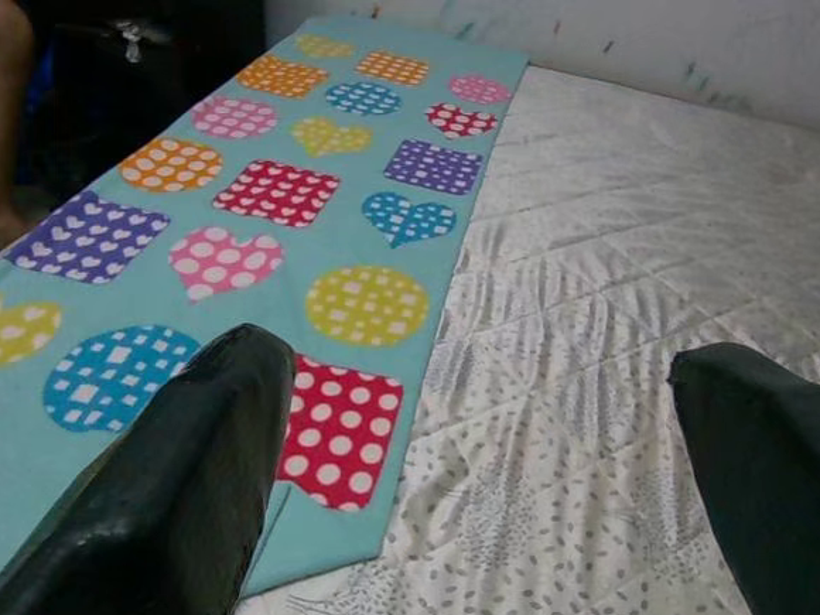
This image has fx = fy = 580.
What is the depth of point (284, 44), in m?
1.105
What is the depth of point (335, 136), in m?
0.893
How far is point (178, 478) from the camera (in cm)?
6.0
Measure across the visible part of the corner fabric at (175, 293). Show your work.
Actual size ≈ 45.6 cm
Opposite edges: (16, 246), (424, 368)
Size in pixels = sqrt((424 - 16)^2 + (368 - 246)^2) = 426 px
